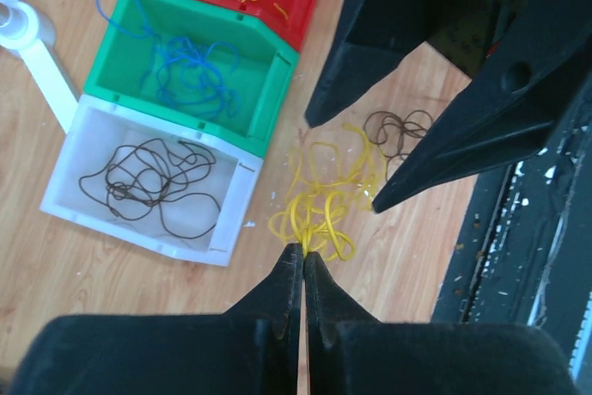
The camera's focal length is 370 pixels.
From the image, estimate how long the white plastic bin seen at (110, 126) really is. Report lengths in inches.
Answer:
7.3 inches.
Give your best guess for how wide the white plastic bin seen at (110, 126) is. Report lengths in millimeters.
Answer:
119 millimeters.
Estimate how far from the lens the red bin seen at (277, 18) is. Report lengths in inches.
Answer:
15.5 inches.
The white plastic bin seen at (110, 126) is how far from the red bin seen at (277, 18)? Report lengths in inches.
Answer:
8.3 inches.
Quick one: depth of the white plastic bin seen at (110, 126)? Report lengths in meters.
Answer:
0.390 meters.
